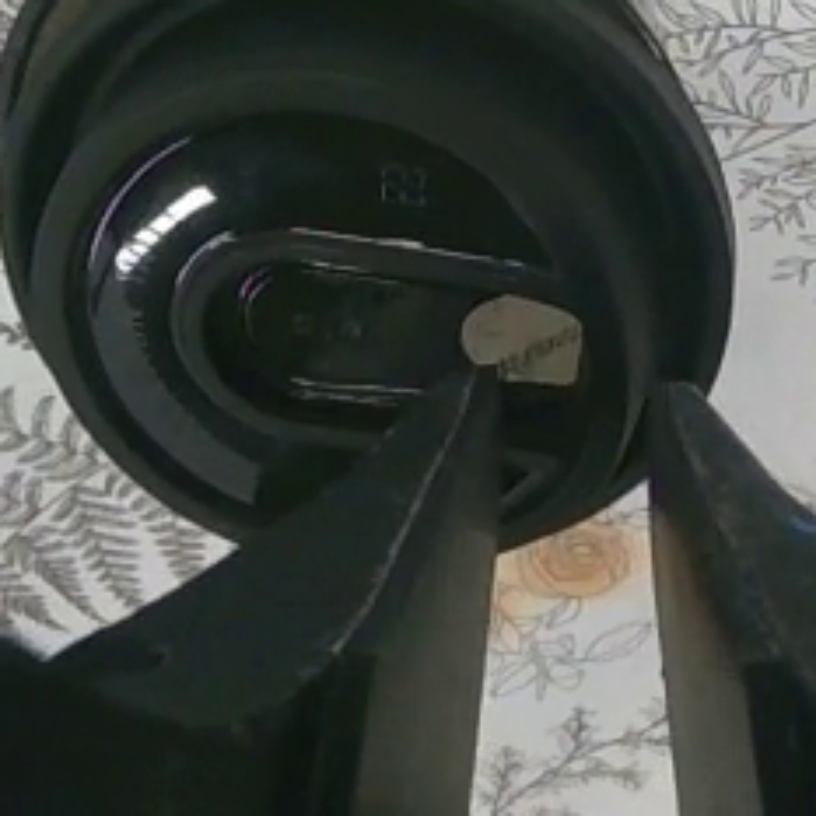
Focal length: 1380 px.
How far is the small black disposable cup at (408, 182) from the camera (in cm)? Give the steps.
True size ≈ 7.9 cm
Edges: (22, 317), (680, 89)
Size in pixels = √((680 - 22)² + (317 - 89)²) = 696 px
Depth = focal length × true size / size in pixels = 1380 × 7.9 / 696 = 15.7 cm
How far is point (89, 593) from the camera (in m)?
0.349
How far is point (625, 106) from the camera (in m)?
0.147
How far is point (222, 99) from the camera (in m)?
0.140
